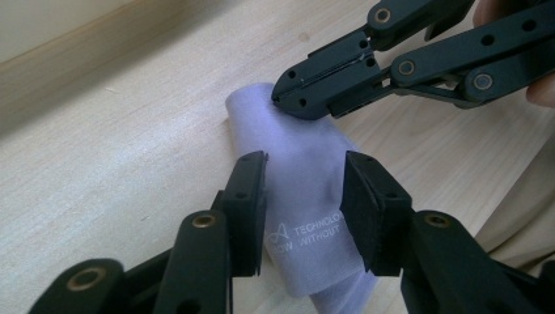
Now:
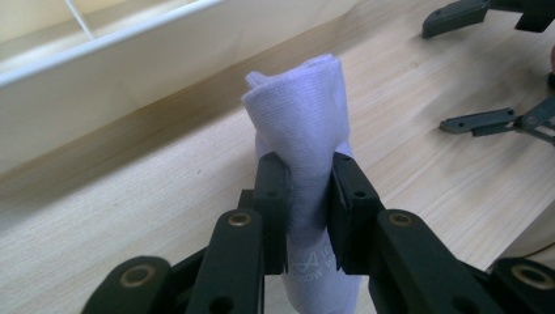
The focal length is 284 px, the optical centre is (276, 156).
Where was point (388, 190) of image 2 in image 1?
hidden
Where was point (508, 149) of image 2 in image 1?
[450, 130]
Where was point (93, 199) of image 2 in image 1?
out of view
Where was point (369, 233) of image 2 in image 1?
on the gripper
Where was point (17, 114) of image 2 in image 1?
out of view
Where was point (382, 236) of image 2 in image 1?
on the gripper
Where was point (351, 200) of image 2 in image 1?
on the gripper
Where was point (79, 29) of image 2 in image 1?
out of view
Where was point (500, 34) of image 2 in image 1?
out of view
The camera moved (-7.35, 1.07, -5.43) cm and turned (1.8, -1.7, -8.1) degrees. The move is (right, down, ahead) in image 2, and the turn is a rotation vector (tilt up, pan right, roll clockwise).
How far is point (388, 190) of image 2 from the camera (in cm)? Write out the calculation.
Same point in image 1: hidden, so can't triangulate
Estimated depth ≈ 19.4 cm
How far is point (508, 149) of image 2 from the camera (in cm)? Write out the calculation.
Same point in image 1: (450, 130)
Lens distortion: small
Without the rotation = (450, 130) rotated by (-1.8, 1.7, 8.1) degrees = (463, 164)
Disparity in x = 463 - 508 = -45 px
Pixels from centre = 463 - 276 = 187 px
Depth = (focal length * move right - pixels from centre * move ahead) / disparity = (284 * (-7.35) - 187 * (-5.43)) / (-45) = (-2087.4 - (-1015.41)) / (-45) = -1071.99 / (-45) = 23.8 cm
